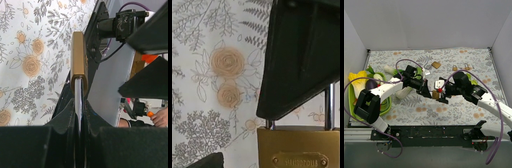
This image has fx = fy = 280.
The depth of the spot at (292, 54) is 16.9 cm.
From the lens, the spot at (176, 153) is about 32.0 cm away.
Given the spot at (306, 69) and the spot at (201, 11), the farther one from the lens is the spot at (201, 11).
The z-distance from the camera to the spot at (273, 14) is 16.4 cm.
